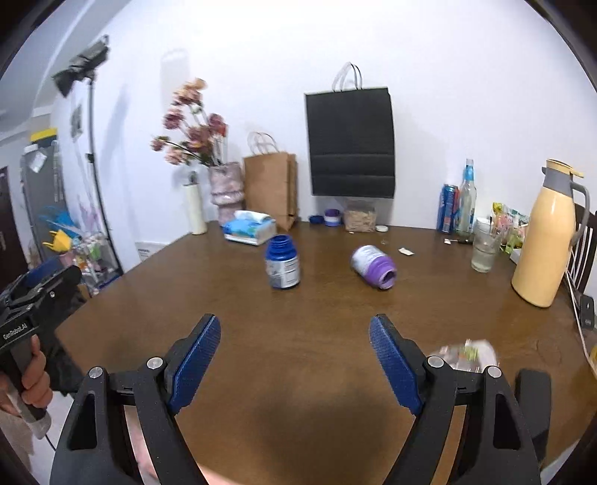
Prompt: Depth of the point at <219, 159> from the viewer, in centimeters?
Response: 75.8 centimeters

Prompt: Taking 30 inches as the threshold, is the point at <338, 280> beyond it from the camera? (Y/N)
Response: N

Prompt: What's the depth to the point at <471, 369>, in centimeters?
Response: 16.8 centimeters

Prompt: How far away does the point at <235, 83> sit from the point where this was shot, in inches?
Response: 26.7 inches

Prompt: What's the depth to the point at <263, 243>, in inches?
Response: 26.7 inches

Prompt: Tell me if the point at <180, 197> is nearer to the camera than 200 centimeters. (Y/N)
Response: Y

